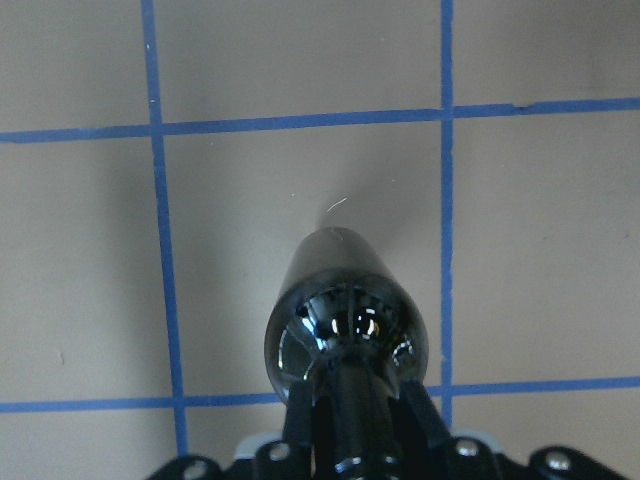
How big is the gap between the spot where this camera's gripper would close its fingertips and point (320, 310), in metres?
0.045

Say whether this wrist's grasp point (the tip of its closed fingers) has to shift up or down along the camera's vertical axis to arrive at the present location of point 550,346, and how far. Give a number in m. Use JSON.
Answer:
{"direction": "down", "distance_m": 0.036}

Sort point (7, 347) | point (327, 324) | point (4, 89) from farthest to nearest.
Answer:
point (7, 347) → point (4, 89) → point (327, 324)

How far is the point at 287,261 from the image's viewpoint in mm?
400

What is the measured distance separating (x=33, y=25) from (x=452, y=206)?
0.379m

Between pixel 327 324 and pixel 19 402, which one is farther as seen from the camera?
pixel 19 402

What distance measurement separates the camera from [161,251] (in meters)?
0.401

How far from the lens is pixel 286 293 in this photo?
0.681ft

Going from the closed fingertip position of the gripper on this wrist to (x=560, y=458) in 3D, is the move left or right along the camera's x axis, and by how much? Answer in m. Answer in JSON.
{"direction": "right", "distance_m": 0.042}

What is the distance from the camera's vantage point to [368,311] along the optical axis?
187mm

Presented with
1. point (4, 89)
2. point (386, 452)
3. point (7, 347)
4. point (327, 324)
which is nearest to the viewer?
point (386, 452)

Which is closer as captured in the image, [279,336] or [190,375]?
[279,336]

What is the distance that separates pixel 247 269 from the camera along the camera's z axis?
40.1 centimetres

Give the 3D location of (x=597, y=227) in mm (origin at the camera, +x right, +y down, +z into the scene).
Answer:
(231, -8, 391)

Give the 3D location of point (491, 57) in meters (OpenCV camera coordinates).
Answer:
(0.134, -0.146, 0.375)

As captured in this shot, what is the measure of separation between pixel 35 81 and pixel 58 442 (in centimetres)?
32.4

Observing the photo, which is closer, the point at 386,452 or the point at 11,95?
the point at 386,452

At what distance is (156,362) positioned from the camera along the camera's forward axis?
0.414 m

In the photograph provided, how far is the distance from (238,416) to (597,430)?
326 millimetres

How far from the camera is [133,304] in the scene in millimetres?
407

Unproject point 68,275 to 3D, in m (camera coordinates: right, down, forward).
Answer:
(-0.226, 0.034, 0.405)

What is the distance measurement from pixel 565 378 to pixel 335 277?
314 mm

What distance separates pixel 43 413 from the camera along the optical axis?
0.422 m

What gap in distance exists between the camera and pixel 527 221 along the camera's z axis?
1.285ft

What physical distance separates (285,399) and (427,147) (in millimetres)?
259

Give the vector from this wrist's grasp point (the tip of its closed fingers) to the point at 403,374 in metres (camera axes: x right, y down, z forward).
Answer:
(0.020, -0.006, 0.023)

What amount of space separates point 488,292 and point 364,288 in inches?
9.51
